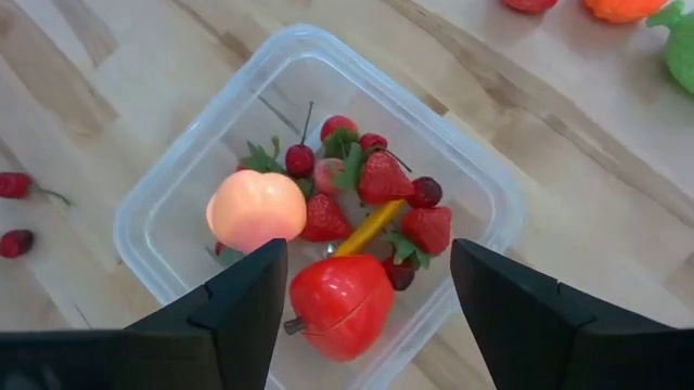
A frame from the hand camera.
dist point (144, 212) to point (262, 312) (inches) ... 6
dist point (60, 178) to point (195, 299) (inches) ... 12
dist point (198, 308) to point (183, 190) (inches) ... 9
depth of point (195, 299) (inches) ... 3
point (183, 190) camera depth (inches) ... 11
range delta point (60, 178) minus point (198, 308) (inches) ... 9
point (262, 312) distance to camera (inches) ... 3
camera-to-point (144, 212) distance (inches) ... 8
